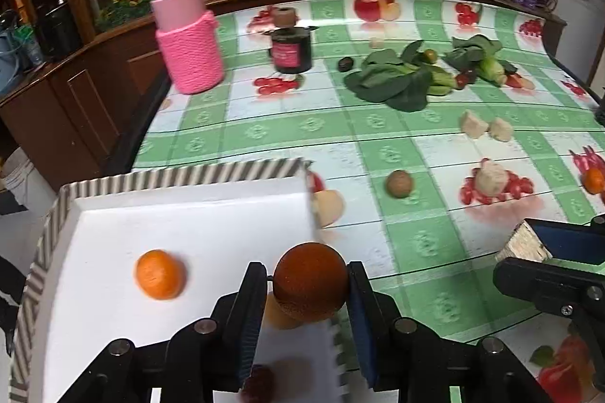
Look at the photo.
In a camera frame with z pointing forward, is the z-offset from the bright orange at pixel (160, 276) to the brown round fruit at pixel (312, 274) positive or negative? Negative.
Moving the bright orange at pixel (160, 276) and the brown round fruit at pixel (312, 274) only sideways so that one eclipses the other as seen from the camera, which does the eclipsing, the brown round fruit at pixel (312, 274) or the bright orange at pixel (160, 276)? The brown round fruit.
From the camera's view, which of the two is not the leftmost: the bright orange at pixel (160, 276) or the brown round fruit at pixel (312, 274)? The brown round fruit.
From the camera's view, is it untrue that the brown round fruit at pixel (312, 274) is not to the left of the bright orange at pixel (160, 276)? No.
